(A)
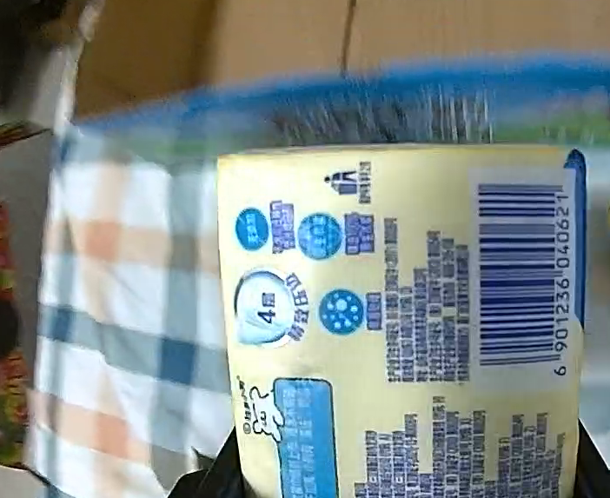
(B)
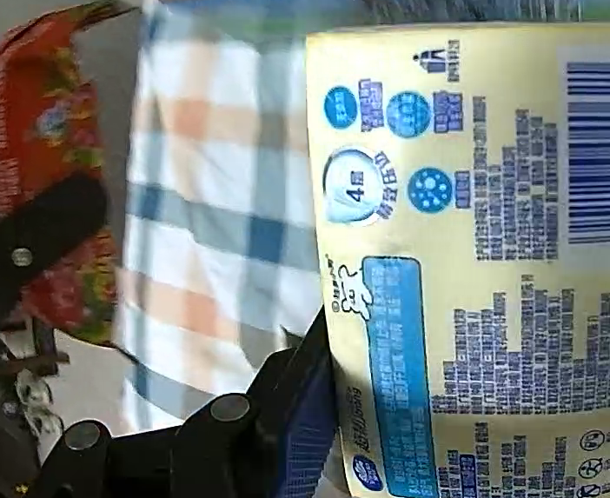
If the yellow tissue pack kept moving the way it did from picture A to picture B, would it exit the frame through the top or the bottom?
The top.
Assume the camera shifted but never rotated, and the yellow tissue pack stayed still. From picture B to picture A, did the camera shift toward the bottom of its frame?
No.
